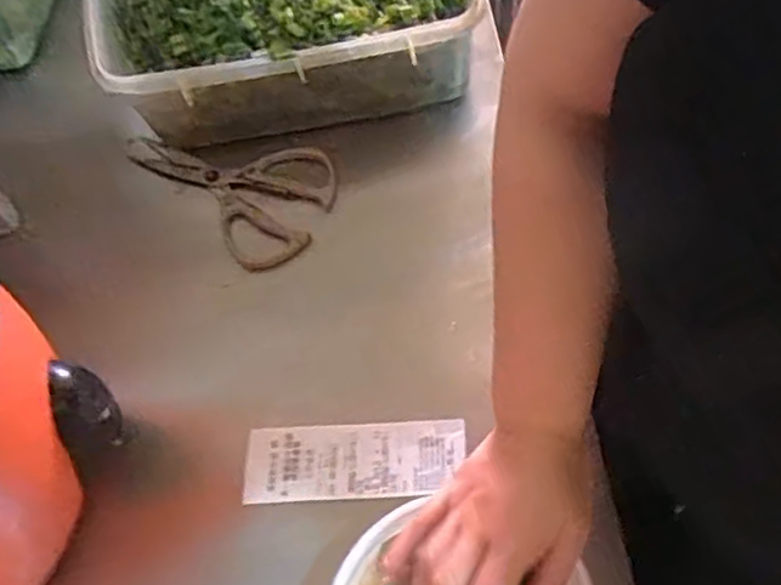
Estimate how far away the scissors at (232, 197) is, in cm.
65.0
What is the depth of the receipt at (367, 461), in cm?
54.2
